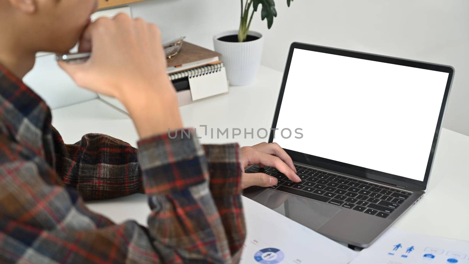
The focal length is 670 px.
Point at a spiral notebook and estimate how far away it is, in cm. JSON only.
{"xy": [201, 80], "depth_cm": 159.0}
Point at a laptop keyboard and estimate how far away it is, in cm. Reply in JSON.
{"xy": [338, 190], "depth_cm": 110.2}
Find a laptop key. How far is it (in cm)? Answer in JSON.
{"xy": [303, 193], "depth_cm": 109.4}
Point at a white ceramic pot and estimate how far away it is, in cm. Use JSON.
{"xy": [240, 57], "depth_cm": 166.1}
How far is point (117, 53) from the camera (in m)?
0.863
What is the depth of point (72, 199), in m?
0.801
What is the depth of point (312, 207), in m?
1.055
